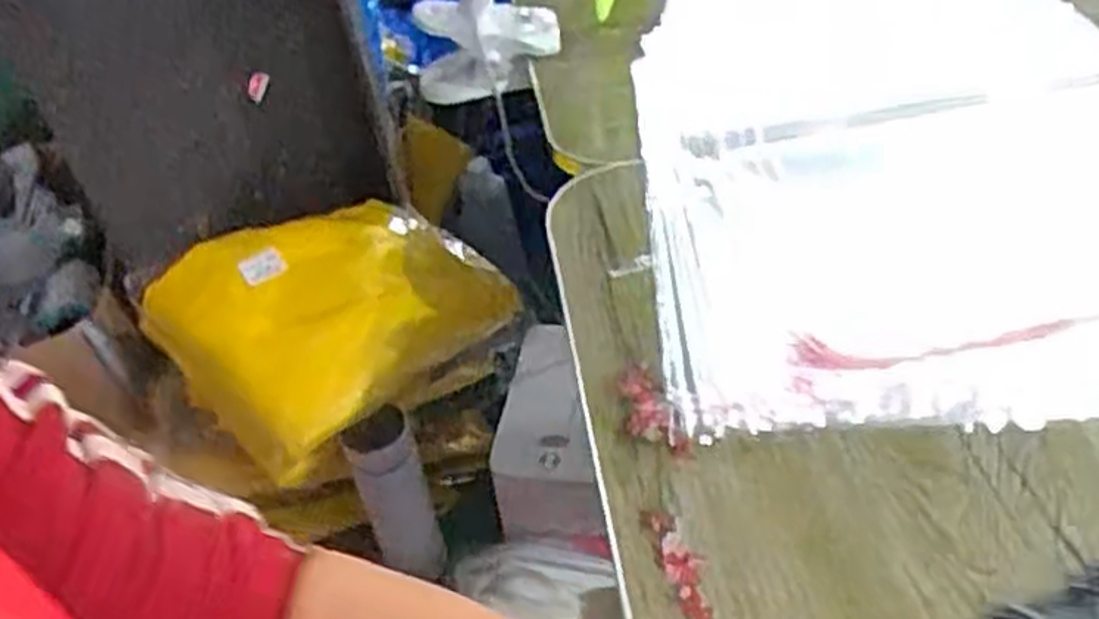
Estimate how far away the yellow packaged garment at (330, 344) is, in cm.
92.6
